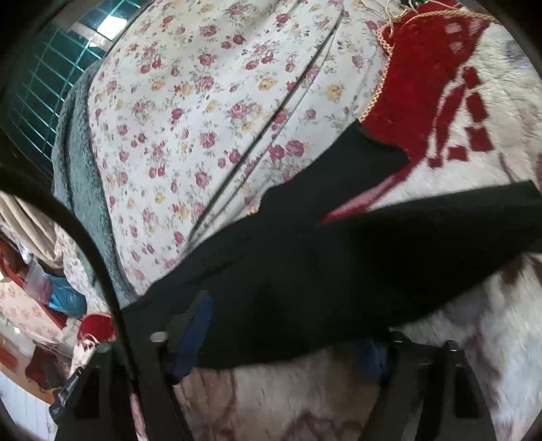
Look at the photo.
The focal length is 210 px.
What is the depth value of the surface at x=416, y=293? [millimetres]
84 mm
Seen from the camera, which is farther off, the rose-print sheet at x=210, y=112 or the surface at x=167, y=282?
the surface at x=167, y=282
